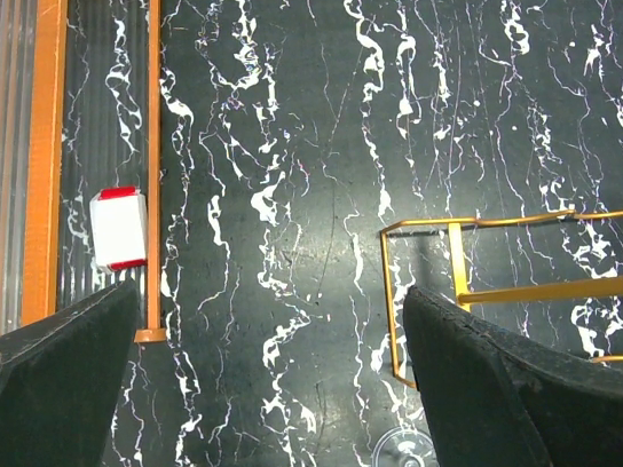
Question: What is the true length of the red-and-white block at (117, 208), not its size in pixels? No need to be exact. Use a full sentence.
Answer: The longest visible dimension of the red-and-white block at (117, 208) is 8 cm.

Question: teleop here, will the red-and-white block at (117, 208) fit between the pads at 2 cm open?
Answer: no

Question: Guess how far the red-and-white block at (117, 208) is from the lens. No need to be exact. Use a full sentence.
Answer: From the viewpoint of this photo, the red-and-white block at (117, 208) is 44 cm away.

